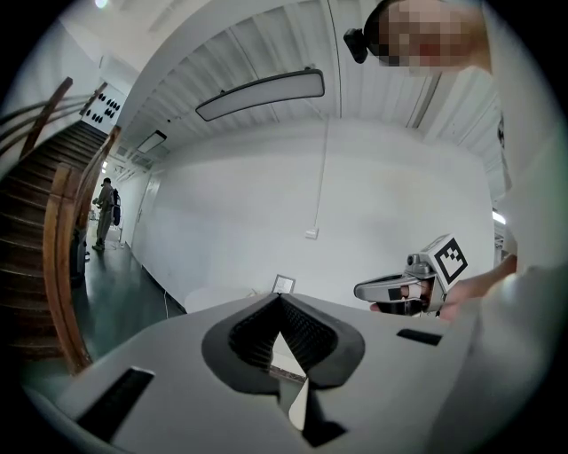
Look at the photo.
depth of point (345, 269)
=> around 92 cm
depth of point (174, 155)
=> around 230 cm
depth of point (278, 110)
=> around 127 cm
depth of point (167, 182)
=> around 212 cm
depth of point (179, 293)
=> around 143 cm
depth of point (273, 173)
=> around 129 cm
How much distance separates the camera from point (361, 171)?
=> around 102 cm
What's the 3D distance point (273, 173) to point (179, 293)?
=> around 193 cm
